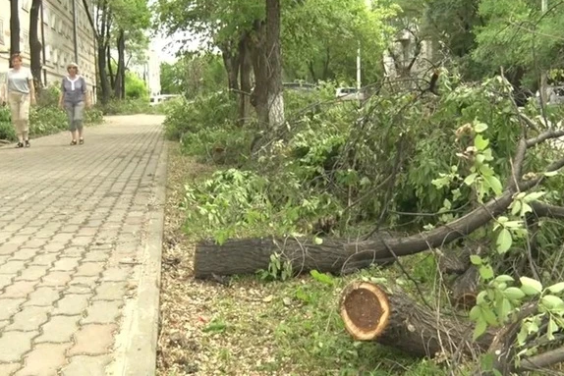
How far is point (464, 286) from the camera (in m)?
3.99
